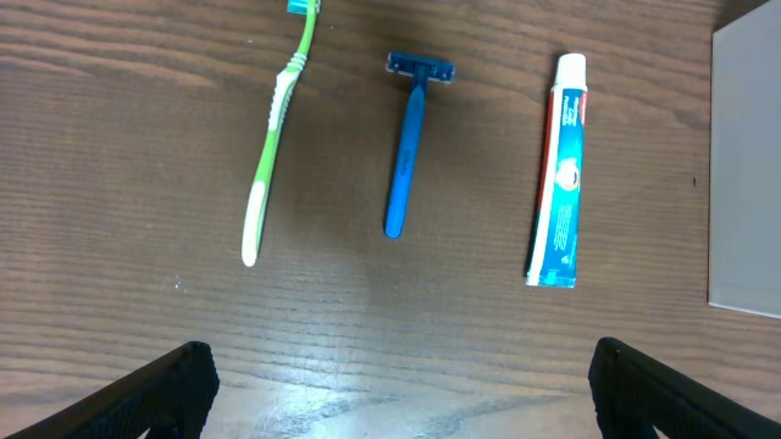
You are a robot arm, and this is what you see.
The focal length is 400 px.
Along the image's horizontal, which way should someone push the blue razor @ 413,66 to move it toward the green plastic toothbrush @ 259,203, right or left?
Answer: left
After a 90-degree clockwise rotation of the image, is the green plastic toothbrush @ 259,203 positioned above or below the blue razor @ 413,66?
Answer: above
